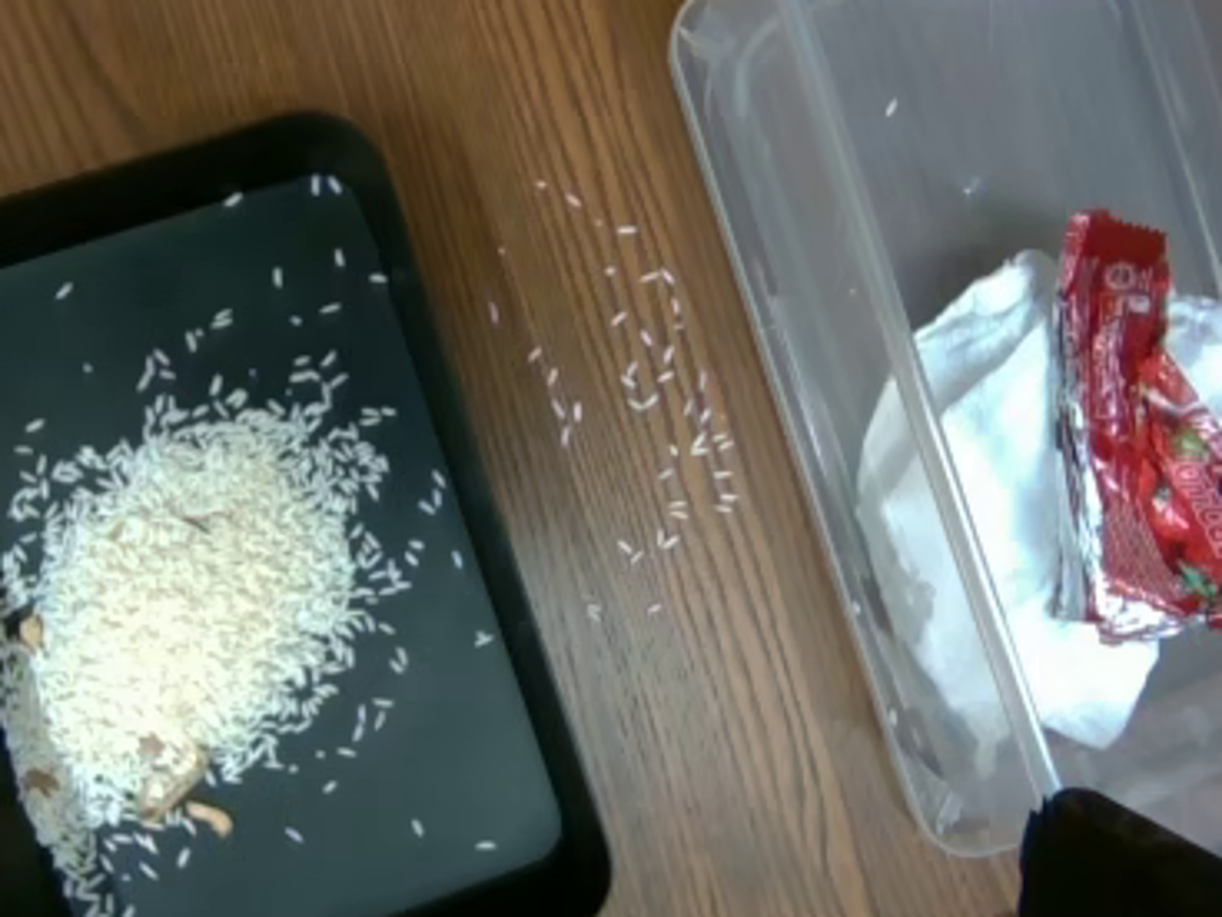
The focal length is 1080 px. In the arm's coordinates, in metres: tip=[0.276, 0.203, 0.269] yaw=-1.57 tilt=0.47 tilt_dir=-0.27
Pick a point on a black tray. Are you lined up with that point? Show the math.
Black tray: pixel (366, 912)
Spot straight below the gripper: (402, 546)
Offset right in the picture ≈ -0.011 m
Offset up in the picture ≈ -0.126 m
Picture right, in the arm's axes = (cos(yaw), sin(yaw)) = (cos(-1.57), sin(-1.57)) = (0.001, -1.000)
Picture up, in the arm's axes = (-sin(yaw), cos(yaw)) = (1.000, 0.001)
Move = offset right × picture right + offset up × picture up = -0.011 × (0.001, -1.000) + (-0.126) × (1.000, 0.001) = (-0.126, 0.011) m
Target = tip + move = (0.276, 0.203) + (-0.126, 0.011) = (0.150, 0.214) m
Distance to move = √((-0.126)² + 0.011²) = 0.126 m
Lined up (within 0.02 m)? 0.126 ≥ 0.02, so no
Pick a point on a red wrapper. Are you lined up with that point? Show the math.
Red wrapper: pixel (1180, 553)
Spot straight below the gripper: (402, 546)
Offset right in the picture ≈ 0.237 m
Offset up in the picture ≈ 0.003 m
Picture right, in the arm's axes = (cos(yaw), sin(yaw)) = (cos(-1.57), sin(-1.57)) = (0.001, -1.000)
Picture up, in the arm's axes = (-sin(yaw), cos(yaw)) = (1.000, 0.001)
Move = offset right × picture right + offset up × picture up = 0.237 × (0.001, -1.000) + 0.003 × (1.000, 0.001) = (0.003, -0.237) m
Target = tip + move = (0.276, 0.203) + (0.003, -0.237) = (0.279, -0.034) m
Distance to move = √(0.003² + (-0.237)²) = 0.237 m
Lined up (within 0.02 m)? 0.237 ≥ 0.02, so no
